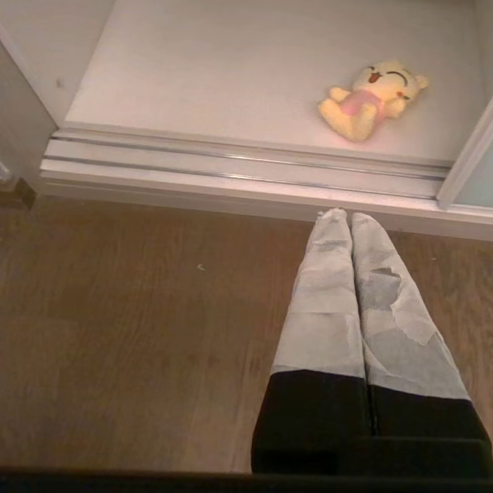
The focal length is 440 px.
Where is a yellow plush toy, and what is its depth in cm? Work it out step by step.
Position in the image: (387, 86)
Edge pixels: (330, 126), (409, 71)
Size in pixels = √((409 − 330)² + (126 − 71)²) = 96 px
Actual size ≈ 16.3 cm
Depth = focal length × actual size ÷ size in pixels = 440 × 16.3 ÷ 96 = 74.7 cm
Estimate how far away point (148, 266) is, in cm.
74.8
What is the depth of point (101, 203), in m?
0.792
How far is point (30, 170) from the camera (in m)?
0.729
